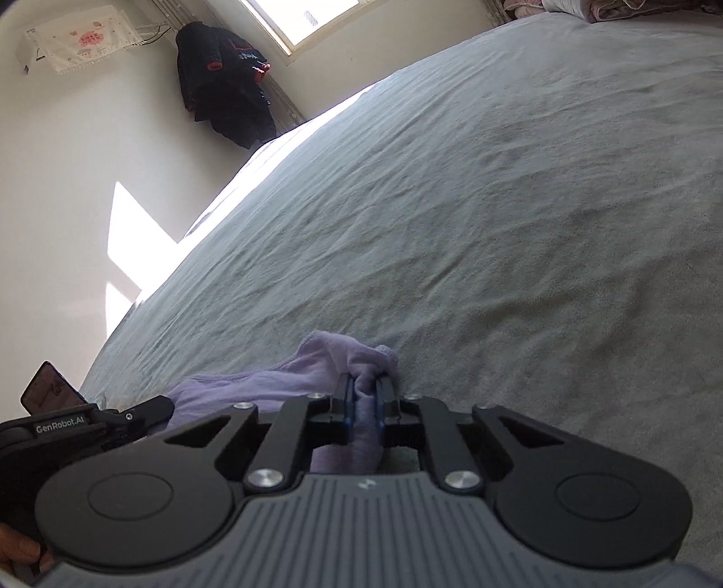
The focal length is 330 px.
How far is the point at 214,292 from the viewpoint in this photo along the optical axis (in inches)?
17.57

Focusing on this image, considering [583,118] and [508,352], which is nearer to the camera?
[508,352]

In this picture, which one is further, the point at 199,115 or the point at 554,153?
the point at 199,115

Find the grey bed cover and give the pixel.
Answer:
[497, 226]

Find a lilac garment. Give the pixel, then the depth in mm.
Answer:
(280, 384), 170 mm

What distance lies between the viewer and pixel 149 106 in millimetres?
1658

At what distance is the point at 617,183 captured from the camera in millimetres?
159

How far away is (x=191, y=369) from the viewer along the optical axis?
0.318 metres

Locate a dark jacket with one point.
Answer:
[226, 81]

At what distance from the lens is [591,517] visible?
0.133 ft

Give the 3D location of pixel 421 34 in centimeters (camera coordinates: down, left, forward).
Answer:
(-181.3, -39.6, 175.0)

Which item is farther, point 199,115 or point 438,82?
point 199,115

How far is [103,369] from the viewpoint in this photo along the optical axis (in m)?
0.657

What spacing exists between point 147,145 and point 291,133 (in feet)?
3.542

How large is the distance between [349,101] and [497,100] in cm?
102.1

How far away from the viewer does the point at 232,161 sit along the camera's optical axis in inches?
85.39

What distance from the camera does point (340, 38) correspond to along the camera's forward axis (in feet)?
6.179

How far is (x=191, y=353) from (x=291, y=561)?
1.188ft

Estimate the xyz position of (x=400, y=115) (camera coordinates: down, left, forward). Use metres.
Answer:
(-0.338, -0.066, 0.548)

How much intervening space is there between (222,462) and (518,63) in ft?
2.188
